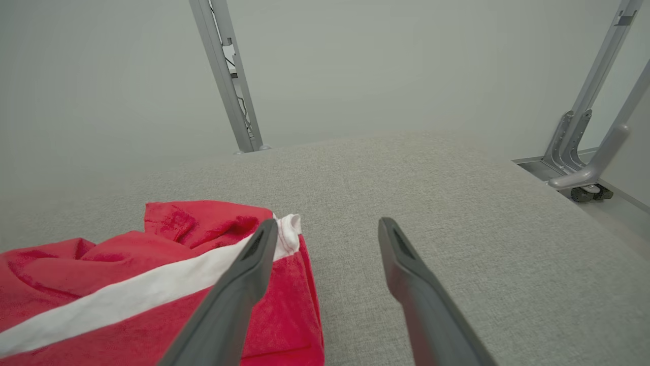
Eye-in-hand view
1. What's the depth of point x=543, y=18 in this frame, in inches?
23.0
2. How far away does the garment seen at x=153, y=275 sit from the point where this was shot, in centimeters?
14.1
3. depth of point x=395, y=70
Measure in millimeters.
631
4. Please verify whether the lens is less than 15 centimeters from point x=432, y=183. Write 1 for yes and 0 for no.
0
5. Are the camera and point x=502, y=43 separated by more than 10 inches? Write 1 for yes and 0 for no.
1
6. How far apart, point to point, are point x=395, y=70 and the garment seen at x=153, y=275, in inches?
26.7
